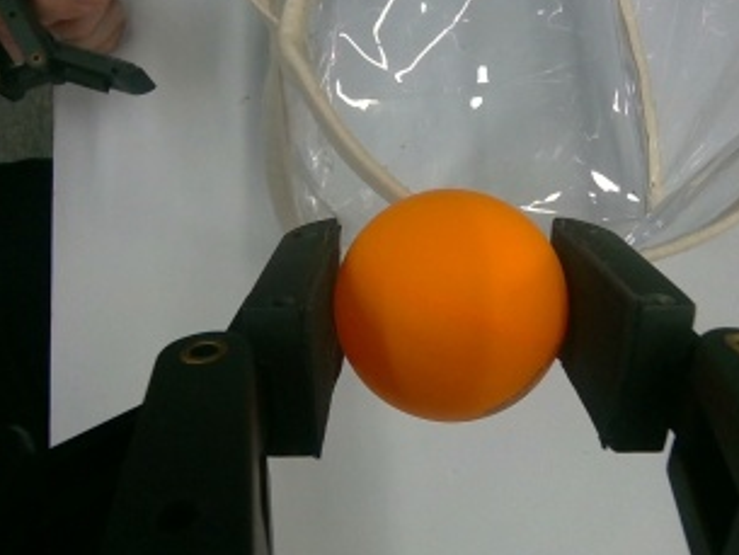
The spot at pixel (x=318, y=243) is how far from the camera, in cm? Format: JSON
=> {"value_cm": 10.0}
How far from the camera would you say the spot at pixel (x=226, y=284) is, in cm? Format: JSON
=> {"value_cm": 34.6}
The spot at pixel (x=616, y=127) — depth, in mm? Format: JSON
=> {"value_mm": 336}
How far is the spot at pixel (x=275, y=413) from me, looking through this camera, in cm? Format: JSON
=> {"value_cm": 8.2}
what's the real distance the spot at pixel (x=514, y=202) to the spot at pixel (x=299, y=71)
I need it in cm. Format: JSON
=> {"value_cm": 23.5}
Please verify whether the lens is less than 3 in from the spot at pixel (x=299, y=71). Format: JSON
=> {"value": false}
